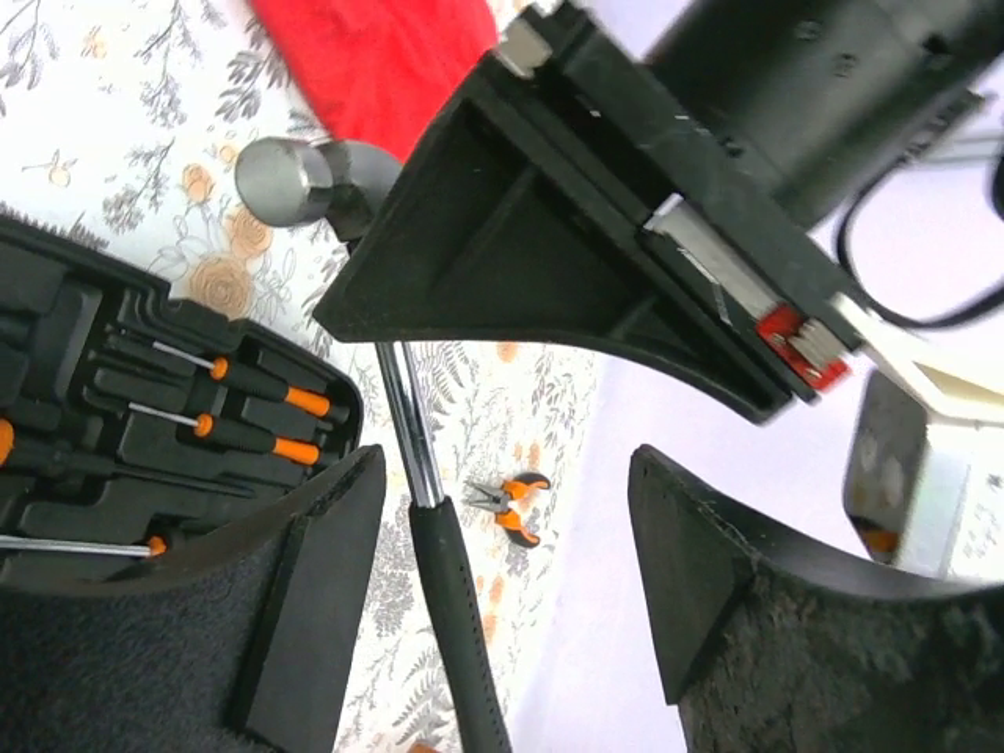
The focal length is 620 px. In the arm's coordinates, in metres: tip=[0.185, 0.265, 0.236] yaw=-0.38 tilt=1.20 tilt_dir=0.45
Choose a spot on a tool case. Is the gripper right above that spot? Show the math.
Tool case: pixel (85, 317)
Where the gripper would land: (72, 400)
Offset right in the image ≈ 0.010 m
Offset up in the image ≈ 0.035 m
Image right, in the arm's axes = (cos(yaw), sin(yaw)) = (cos(-0.38), sin(-0.38)) = (0.929, -0.371)
Image up, in the arm's axes = (-sin(yaw), cos(yaw)) = (0.371, 0.929)
Move = offset right × image right + offset up × image up = 0.010 × (0.929, -0.371) + 0.035 × (0.371, 0.929) = (0.022, 0.029) m
New position = tip + move = (0.185, 0.265) + (0.022, 0.029) = (0.207, 0.294) m
Distance to move = √(0.022² + 0.029²) = 0.036 m
Lined up (within 0.02 m)? 0.036 ≥ 0.02, so no
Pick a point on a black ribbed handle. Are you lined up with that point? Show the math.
Black ribbed handle: pixel (441, 552)
Where the gripper would land: (72, 400)
Offset right in the image ≈ 0.018 m
Offset up in the image ≈ -0.037 m
Image right, in the arm's axes = (cos(yaw), sin(yaw)) = (cos(-0.38), sin(-0.38)) = (0.929, -0.371)
Image up, in the arm's axes = (-sin(yaw), cos(yaw)) = (0.371, 0.929)
Move = offset right × image right + offset up × image up = 0.018 × (0.929, -0.371) + (-0.037) × (0.371, 0.929) = (0.003, -0.041) m
New position = tip + move = (0.185, 0.265) + (0.003, -0.041) = (0.188, 0.224) m
Distance to move = √(0.003² + (-0.041)²) = 0.041 m
Lined up (within 0.02 m)? 0.041 ≥ 0.02, so no
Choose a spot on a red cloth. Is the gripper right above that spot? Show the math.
Red cloth: pixel (374, 63)
Where the gripper would land: (72, 400)
Offset right in the image ≈ 0.183 m
Offset up in the image ≈ 0.196 m
Image right, in the arm's axes = (cos(yaw), sin(yaw)) = (cos(-0.38), sin(-0.38)) = (0.929, -0.371)
Image up, in the arm's axes = (-sin(yaw), cos(yaw)) = (0.371, 0.929)
Move = offset right × image right + offset up × image up = 0.183 × (0.929, -0.371) + 0.196 × (0.371, 0.929) = (0.243, 0.114) m
New position = tip + move = (0.185, 0.265) + (0.243, 0.114) = (0.428, 0.379) m
Distance to move = √(0.243² + 0.114²) = 0.268 m
Lined up (within 0.02 m)? 0.268 ≥ 0.02, so no
